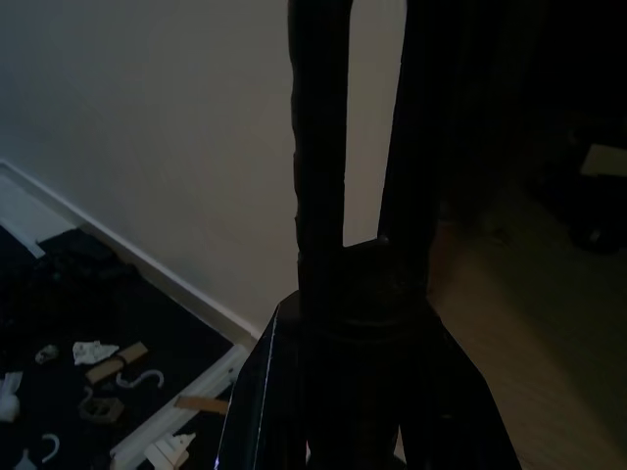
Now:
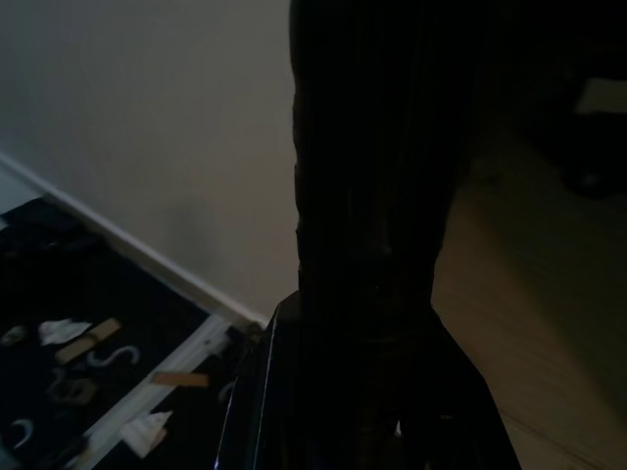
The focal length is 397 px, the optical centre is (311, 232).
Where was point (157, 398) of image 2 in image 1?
[180, 421]
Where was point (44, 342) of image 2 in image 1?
[77, 361]
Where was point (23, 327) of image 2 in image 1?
[55, 346]
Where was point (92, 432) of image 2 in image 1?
[118, 450]
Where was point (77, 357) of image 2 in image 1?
[106, 378]
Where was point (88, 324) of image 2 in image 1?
[117, 347]
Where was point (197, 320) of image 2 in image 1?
[221, 349]
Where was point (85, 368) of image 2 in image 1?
[113, 388]
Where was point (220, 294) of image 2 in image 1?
[246, 323]
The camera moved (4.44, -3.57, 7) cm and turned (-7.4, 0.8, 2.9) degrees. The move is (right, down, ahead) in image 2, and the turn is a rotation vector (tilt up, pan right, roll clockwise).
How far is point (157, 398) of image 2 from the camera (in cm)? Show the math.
In image 1: (180, 421)
Lens distortion: small
Without the rotation = (180, 421) rotated by (7.4, -0.8, -2.9) degrees = (189, 368)
Disparity in x = 189 - 157 = 32 px
Pixels from centre = 189 - 311 = -122 px
Depth = (focal length × move right - pixels from centre × move ahead) / disparity = (397 × 4.44 - (-122) × 7) / 32 = (1762.68 - (-854)) / 32 = 2616.68 / 32 = 81.8 cm
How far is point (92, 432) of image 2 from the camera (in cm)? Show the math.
In image 1: (118, 450)
Lens distortion: small
Without the rotation = (118, 450) rotated by (7.4, -0.8, -2.9) degrees = (132, 397)
Disparity in x = 132 - 92 = 40 px
Pixels from centre = 132 - 311 = -179 px
Depth = (focal length × move right - pixels from centre × move ahead) / disparity = (397 × 4.44 - (-179) × 7) / 40 = (1762.68 - (-1253)) / 40 = 3015.68 / 40 = 75.4 cm
